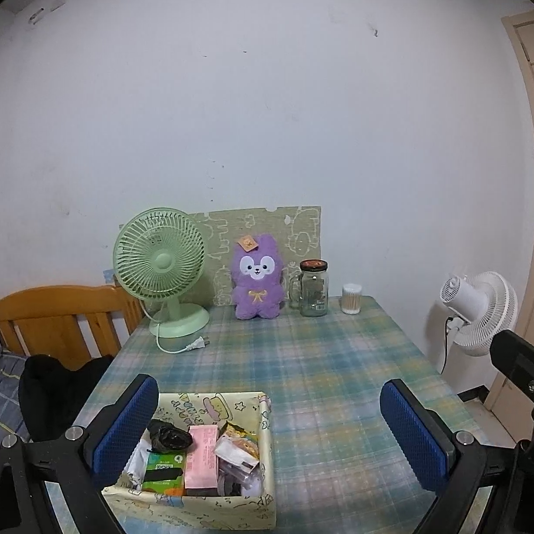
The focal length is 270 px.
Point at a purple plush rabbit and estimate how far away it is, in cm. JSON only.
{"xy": [256, 282], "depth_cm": 69.0}
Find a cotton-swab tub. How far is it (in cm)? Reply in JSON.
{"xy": [352, 299], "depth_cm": 69.9}
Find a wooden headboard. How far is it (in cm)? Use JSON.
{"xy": [56, 318], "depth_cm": 76.7}
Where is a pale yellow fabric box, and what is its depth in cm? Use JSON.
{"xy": [221, 510], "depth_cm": 19.1}
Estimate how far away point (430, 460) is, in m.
0.061
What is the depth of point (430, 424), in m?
0.072
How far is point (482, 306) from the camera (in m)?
0.645
